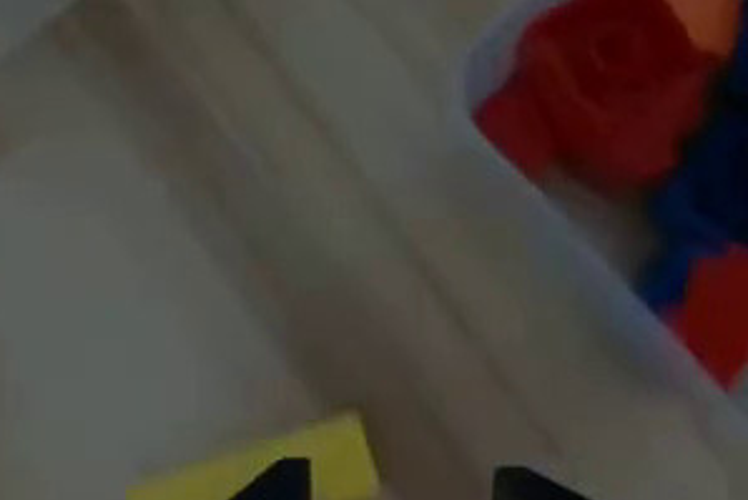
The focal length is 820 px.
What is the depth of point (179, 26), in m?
0.254
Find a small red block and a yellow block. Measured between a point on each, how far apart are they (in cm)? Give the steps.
Small red block: pixel (508, 119), depth ≈ 22.2 cm
Yellow block: pixel (179, 498), depth ≈ 23.9 cm
Difference in the image plane ≈ 14.1 cm
Depth difference = 23.9 − 22.2 = 1.7 cm
Distance = √(difference in the image plane² + depth difference²) = √(14.1² + 1.7²) = 14.2 cm
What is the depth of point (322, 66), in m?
0.254
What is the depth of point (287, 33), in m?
0.254
